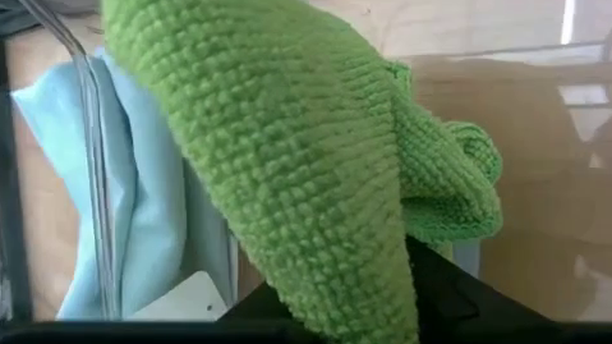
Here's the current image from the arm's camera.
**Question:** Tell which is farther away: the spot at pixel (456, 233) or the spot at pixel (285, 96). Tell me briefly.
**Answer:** The spot at pixel (456, 233), I'd say.

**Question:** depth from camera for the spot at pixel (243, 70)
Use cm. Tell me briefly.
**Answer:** About 6.1 cm from the camera.

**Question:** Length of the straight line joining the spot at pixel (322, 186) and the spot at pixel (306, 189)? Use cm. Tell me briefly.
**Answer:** About 0.3 cm.

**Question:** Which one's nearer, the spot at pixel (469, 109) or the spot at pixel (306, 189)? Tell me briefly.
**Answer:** The spot at pixel (306, 189), by the look of it.

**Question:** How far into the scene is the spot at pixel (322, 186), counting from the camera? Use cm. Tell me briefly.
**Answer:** Somewhere near 6.3 cm.

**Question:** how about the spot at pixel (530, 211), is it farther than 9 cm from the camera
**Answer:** Yes

